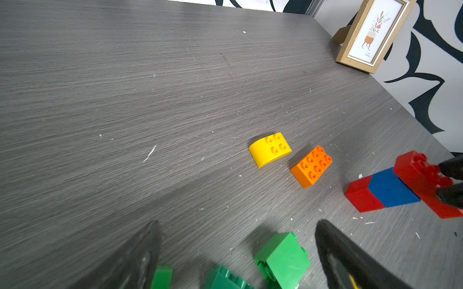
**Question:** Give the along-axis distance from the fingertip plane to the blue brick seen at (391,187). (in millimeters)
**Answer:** 91 millimeters in the pointing direction.

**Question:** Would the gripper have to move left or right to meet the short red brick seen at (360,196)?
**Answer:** Right for the short red brick seen at (360,196).

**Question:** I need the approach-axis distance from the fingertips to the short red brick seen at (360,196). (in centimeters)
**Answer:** 11.2 centimeters more.

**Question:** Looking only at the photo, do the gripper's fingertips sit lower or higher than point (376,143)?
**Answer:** The gripper's fingertips are lower in the photo.

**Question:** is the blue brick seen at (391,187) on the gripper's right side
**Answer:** yes

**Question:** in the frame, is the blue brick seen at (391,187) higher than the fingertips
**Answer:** Yes.

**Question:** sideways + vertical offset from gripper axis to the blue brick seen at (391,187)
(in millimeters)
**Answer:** In gripper coordinates, pointing the fingers straight at the blue brick seen at (391,187) calls for a shift of 194 millimeters to the right and 54 millimeters down.

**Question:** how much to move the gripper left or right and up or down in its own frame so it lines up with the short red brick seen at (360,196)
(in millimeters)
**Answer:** Go 182 millimeters to the right and 89 millimeters down.

